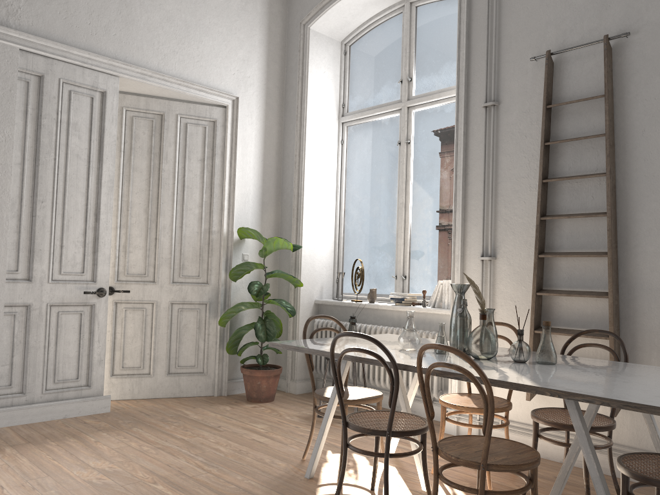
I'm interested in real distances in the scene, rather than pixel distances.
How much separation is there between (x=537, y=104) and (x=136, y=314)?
3.84 meters

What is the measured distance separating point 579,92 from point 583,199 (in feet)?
2.39

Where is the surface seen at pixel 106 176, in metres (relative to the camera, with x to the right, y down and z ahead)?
(-1.87, -0.63, 4.78)

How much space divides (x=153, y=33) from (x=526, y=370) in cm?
427

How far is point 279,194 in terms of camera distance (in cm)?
605

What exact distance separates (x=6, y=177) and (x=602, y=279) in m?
4.25

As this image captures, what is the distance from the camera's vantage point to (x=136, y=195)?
5296 mm

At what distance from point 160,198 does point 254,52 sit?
1803 mm

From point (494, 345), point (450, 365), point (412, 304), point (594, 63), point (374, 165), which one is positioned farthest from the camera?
point (374, 165)

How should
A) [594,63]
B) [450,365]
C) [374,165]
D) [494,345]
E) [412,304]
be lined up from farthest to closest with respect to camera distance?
1. [374,165]
2. [412,304]
3. [594,63]
4. [494,345]
5. [450,365]

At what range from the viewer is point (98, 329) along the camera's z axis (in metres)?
4.72

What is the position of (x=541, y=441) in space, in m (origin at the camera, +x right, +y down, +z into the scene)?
(1.44, 1.28, 3.88)

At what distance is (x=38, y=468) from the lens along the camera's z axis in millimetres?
3349

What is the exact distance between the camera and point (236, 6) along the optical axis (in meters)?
5.68

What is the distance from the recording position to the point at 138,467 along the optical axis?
135 inches

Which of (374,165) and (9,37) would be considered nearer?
(9,37)

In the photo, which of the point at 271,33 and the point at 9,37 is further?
the point at 271,33

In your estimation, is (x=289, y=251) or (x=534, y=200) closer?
(x=534, y=200)

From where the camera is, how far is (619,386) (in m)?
2.28

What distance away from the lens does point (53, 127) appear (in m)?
4.48

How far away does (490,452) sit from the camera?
2.45 m

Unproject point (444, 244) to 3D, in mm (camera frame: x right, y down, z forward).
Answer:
(1033, -71, 5163)

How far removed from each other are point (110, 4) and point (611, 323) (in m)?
4.55
